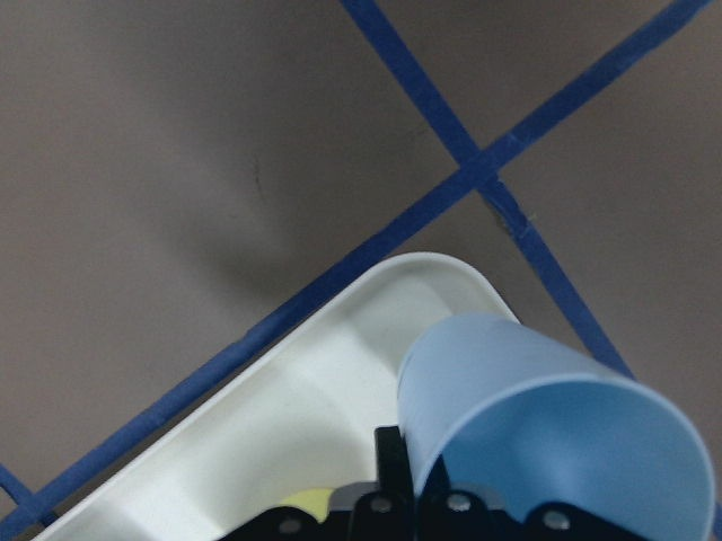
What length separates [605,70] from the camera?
0.208 metres

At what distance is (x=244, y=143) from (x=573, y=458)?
171 mm

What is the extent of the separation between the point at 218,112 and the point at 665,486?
0.202 m

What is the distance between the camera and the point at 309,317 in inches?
9.05

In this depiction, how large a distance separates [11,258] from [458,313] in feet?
0.617

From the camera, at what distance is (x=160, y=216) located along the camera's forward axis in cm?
21.6

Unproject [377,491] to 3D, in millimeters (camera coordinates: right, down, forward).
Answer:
(2, 50, 118)

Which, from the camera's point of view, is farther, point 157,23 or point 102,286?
point 102,286

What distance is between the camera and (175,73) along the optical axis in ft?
0.660

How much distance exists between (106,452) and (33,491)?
4.2 cm

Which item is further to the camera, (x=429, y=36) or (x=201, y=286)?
(x=201, y=286)

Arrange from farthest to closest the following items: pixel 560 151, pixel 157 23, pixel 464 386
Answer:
pixel 560 151
pixel 157 23
pixel 464 386

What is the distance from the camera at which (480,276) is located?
22.3 centimetres

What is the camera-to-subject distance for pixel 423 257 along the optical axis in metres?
0.224

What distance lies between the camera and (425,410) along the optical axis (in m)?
0.151

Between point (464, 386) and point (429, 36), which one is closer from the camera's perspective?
point (464, 386)

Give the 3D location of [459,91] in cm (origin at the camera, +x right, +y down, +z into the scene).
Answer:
(3.5, -7.1, 20.8)

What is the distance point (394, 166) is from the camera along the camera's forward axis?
0.215 meters

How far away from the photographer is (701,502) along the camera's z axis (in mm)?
153

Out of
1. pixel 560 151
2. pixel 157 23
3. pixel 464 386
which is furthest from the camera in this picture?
pixel 560 151

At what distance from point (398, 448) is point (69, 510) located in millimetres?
192

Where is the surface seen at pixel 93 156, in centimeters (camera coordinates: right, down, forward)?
(-10.9, -4.5, 20.8)

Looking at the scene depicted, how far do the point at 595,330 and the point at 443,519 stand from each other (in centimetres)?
15.7
